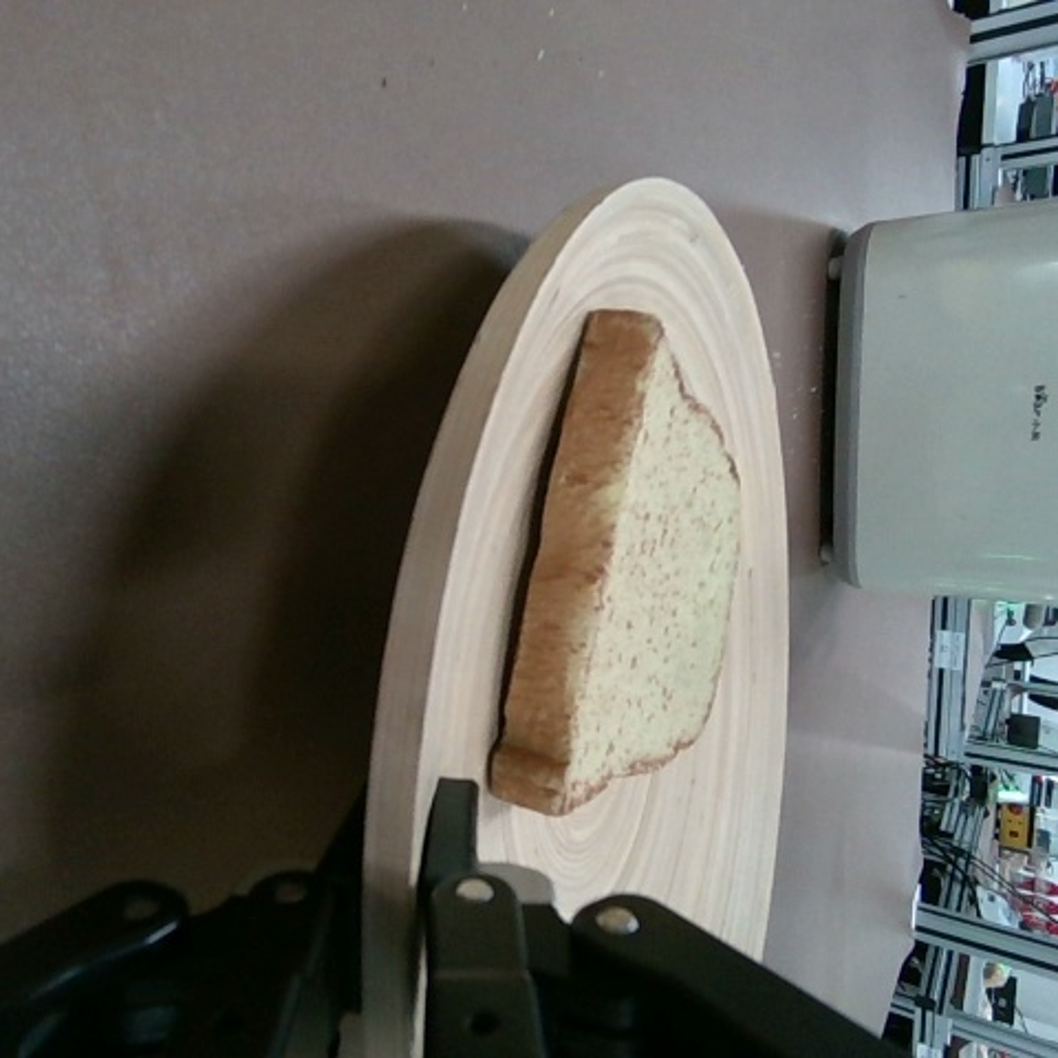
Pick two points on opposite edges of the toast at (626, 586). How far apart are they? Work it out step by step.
Actual size ≈ 10.8 cm
Edge pixels: (589, 800), (669, 342)
Apparent size = √((669 − 589)² + (800 − 342)²) = 465 px
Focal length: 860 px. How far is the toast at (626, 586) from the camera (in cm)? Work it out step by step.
Distance from the camera = focal length × actual size ÷ apparent size = 860 × 10.8 ÷ 465 = 20.0 cm
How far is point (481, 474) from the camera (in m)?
0.143
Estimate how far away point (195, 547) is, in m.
0.158
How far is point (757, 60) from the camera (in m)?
0.408
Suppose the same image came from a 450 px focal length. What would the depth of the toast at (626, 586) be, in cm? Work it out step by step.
Distance from the camera = focal length × actual size ÷ apparent size = 450 × 10.8 ÷ 465 = 10.5 cm
